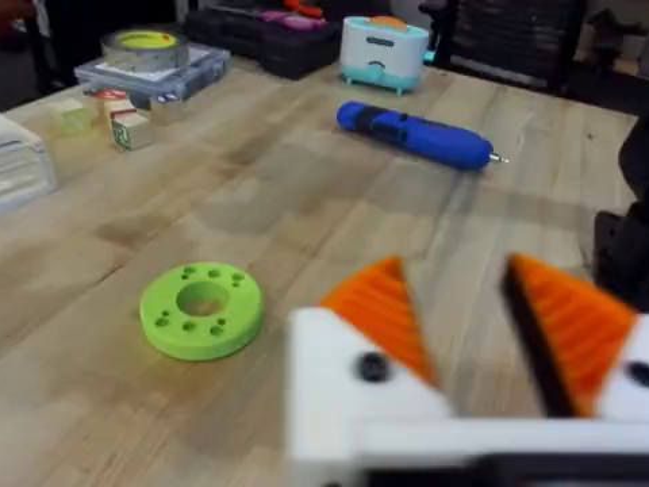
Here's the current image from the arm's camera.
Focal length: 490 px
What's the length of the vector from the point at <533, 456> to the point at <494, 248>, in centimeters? 42 centimeters
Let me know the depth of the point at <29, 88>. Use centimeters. 276 centimeters
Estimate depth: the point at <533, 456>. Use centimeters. 9 centimeters
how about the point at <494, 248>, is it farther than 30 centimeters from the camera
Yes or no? yes
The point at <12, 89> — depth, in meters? 2.73 meters
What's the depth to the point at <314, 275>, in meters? 0.43 meters
